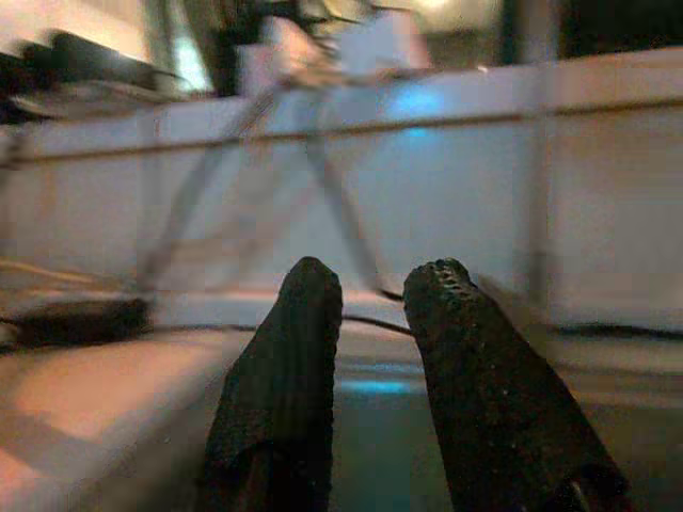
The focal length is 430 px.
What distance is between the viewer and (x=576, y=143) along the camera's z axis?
338 mm

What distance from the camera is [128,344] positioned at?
1.427 feet

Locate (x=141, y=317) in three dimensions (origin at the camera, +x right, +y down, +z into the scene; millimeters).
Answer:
(-215, 72, 456)

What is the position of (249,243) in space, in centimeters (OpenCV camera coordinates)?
(-9.3, -0.7, 42.8)

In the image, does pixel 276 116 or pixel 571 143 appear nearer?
pixel 571 143

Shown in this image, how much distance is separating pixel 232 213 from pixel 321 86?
14.9 centimetres

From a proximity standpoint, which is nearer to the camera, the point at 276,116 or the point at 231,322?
the point at 276,116

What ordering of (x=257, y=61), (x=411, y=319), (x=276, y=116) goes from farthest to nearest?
(x=257, y=61)
(x=276, y=116)
(x=411, y=319)

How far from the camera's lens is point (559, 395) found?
0.060 m

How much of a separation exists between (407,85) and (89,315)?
15.32 inches

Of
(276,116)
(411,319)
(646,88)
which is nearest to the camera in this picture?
(411,319)

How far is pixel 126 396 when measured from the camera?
1.095 ft

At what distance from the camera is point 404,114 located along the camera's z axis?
1.172 feet

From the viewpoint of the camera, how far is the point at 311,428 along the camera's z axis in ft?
0.199

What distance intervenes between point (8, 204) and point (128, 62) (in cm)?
24.4

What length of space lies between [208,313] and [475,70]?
0.346 meters

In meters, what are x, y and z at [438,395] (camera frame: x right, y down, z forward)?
(0.017, 0.026, 0.077)

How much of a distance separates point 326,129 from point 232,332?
0.225 metres

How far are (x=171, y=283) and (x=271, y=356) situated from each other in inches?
17.28

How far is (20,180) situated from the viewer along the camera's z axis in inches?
19.29

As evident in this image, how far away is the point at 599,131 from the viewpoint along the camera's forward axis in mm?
331

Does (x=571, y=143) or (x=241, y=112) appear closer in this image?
(x=571, y=143)

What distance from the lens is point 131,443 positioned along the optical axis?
27.6 cm
